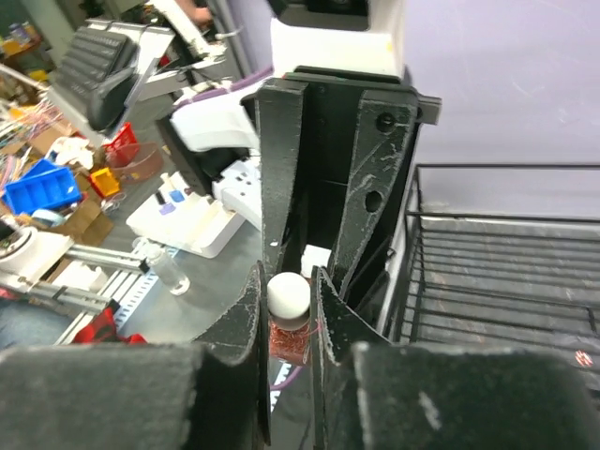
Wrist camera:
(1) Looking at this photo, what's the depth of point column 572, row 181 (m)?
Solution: 0.603 meters
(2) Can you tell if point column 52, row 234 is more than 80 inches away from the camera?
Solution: No
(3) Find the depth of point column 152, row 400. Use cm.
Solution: 3.2 centimeters
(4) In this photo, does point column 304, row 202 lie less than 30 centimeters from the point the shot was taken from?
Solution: Yes
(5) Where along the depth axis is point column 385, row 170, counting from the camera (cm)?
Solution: 15.2 centimeters
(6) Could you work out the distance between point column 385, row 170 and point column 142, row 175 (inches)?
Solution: 117.7 inches
